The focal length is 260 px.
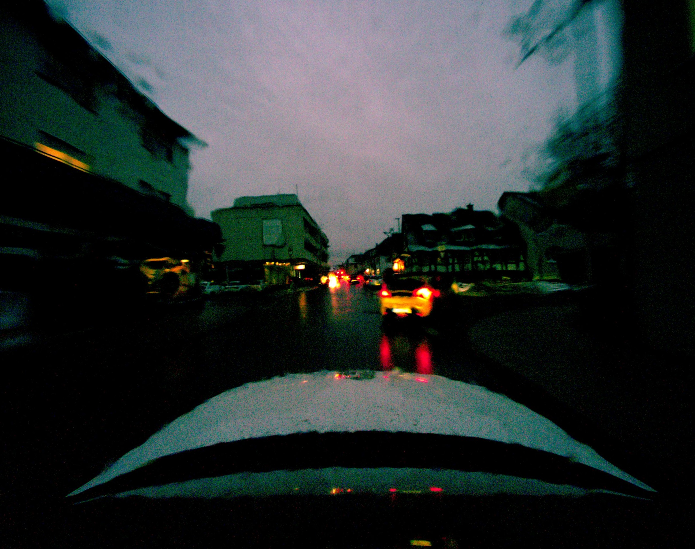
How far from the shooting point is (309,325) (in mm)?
7957

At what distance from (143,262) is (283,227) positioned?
27024mm

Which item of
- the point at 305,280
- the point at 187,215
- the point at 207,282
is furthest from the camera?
the point at 305,280

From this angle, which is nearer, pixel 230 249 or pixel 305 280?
pixel 230 249

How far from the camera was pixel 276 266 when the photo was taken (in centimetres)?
3638

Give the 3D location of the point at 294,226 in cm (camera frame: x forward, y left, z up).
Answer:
(3630, 816, 641)

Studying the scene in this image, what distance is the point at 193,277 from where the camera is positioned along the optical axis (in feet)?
43.8

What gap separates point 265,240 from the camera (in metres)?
36.3

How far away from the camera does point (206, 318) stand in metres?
10.2

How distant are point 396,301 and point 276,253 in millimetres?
31102

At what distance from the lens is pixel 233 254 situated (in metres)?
36.4

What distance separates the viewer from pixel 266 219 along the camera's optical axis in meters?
36.2

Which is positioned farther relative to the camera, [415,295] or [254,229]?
[254,229]

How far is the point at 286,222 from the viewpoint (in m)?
36.4

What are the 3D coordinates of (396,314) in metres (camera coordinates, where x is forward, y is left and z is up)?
(7.68, -1.31, -1.20)

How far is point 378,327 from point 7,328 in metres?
6.87

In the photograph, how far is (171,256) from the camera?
11756mm

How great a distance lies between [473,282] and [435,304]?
809 inches

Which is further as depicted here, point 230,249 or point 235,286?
point 230,249

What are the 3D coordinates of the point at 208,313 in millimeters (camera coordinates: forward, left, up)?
(11727, 6506, -1788)

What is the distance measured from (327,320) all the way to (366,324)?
1.66 m

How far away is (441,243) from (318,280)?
29.7 m

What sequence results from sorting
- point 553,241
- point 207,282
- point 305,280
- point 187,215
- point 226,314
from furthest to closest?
point 305,280, point 553,241, point 207,282, point 187,215, point 226,314
